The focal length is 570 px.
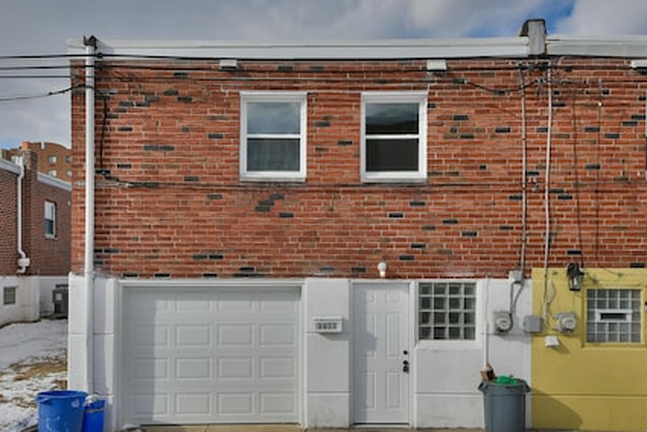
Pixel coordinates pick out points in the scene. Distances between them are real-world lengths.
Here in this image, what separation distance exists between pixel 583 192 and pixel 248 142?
5.39 meters

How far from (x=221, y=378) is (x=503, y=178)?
18.0 ft

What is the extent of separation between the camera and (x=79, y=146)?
903 centimetres

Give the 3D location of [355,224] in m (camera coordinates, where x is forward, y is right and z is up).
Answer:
(8.99, 0.51, -0.14)

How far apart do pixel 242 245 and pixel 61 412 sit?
3.47m

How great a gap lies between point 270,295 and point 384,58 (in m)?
4.19

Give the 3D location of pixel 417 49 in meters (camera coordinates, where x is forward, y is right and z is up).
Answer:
(9.15, 1.49, 2.63)

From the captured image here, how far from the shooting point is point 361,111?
9.18 meters

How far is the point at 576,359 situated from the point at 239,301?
5.34 meters

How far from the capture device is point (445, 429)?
8618 mm

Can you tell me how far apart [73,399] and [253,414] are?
273cm

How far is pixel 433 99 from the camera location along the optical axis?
29.9 ft

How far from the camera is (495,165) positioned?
9.04 meters

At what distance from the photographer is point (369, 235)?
8970mm

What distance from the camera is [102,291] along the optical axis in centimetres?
873

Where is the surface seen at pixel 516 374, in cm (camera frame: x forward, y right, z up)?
(871, 301, -248)

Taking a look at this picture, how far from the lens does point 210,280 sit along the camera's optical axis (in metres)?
8.90

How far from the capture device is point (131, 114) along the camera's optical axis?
907cm
